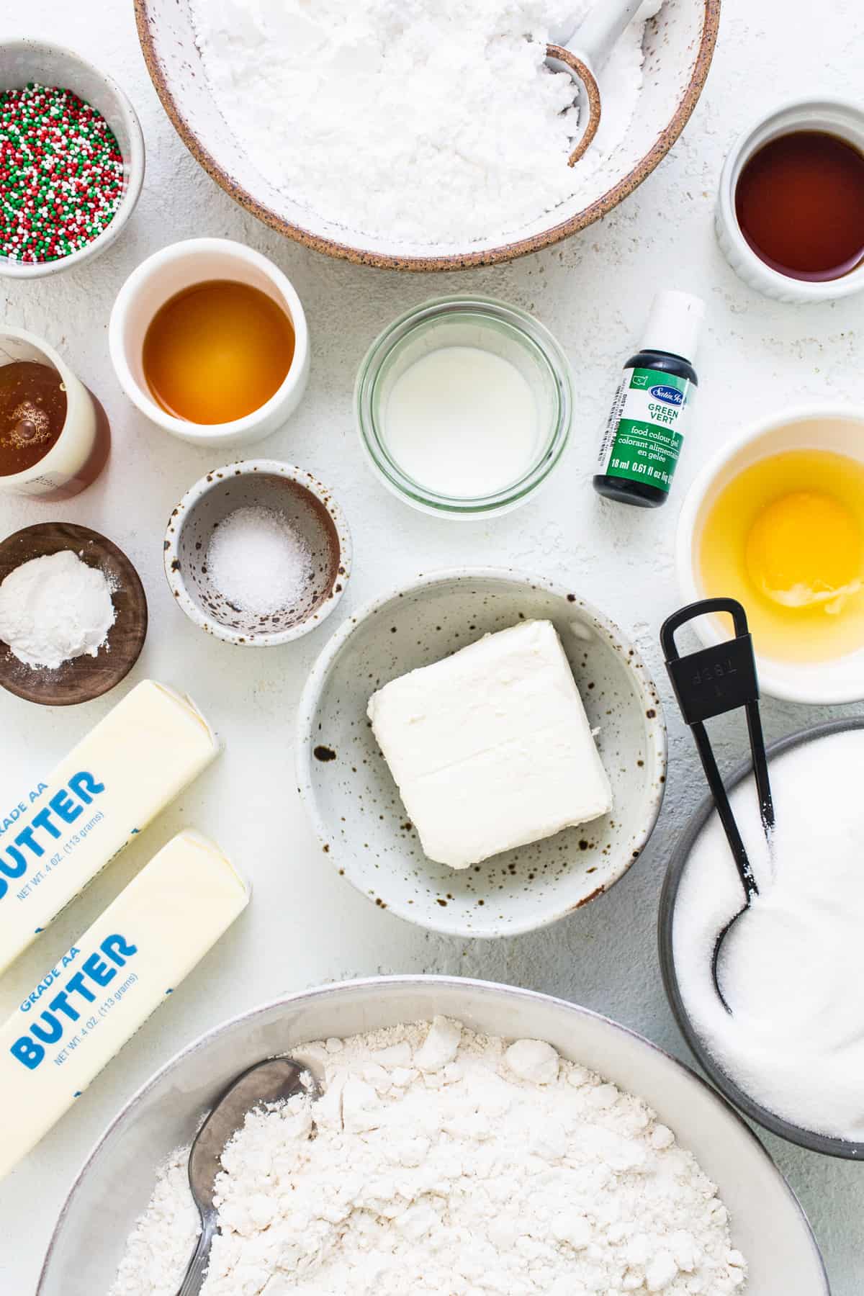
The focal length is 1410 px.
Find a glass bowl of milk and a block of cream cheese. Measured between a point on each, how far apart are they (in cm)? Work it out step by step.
Glass bowl of milk: pixel (464, 406), depth ≈ 51.4 cm
Block of cream cheese: pixel (492, 745), depth ≈ 46.9 cm
Offset in the image plane ≈ 12.1 cm
Depth offset = 51.4 - 46.9 = 4.5 cm
Total distance = sqrt(offset in the image plane^2 + depth offset^2) = sqrt(12.1^2 + 4.5^2) = 12.9 cm
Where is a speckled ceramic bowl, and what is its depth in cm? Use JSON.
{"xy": [374, 795], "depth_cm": 49.7}
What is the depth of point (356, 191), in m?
0.47
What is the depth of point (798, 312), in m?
0.52
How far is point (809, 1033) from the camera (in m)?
0.43
